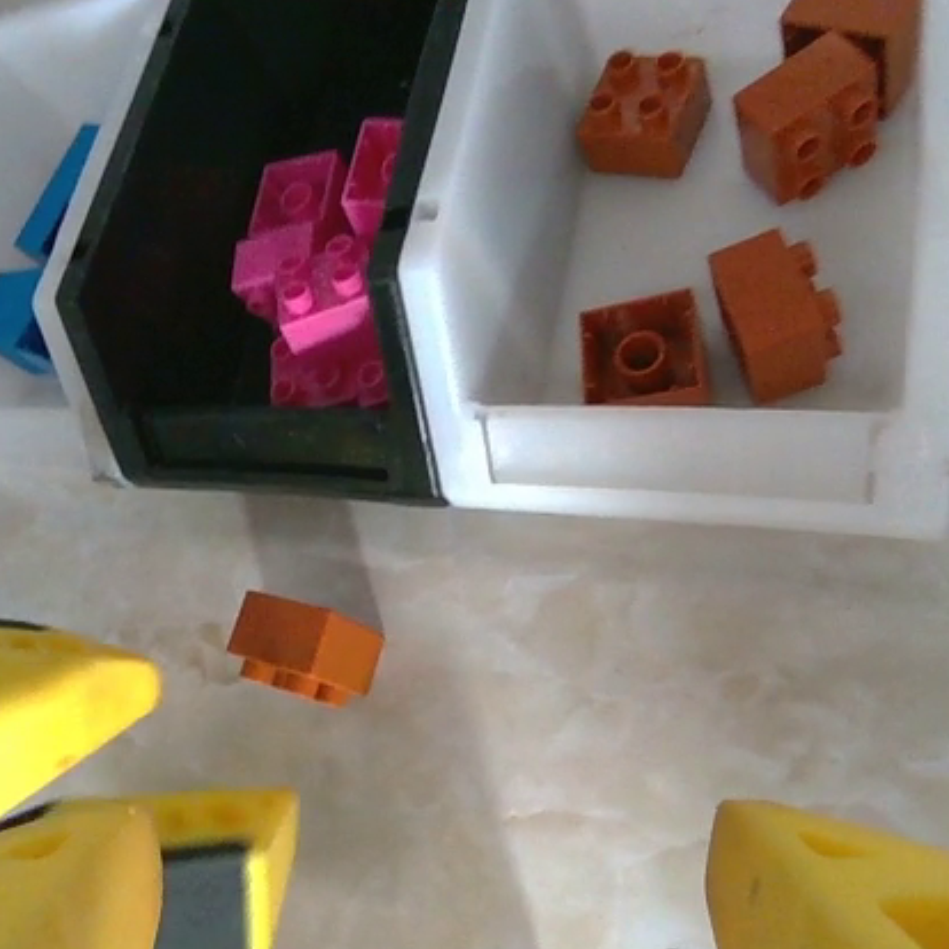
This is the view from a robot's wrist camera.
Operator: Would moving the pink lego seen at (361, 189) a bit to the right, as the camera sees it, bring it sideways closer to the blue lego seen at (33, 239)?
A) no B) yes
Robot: A)
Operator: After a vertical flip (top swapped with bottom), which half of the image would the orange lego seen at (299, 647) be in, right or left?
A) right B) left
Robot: B)
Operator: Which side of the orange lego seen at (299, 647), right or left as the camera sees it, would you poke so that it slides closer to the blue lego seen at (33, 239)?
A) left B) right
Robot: B)
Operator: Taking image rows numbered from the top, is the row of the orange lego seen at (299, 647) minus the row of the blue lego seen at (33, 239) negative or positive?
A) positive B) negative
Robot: A)
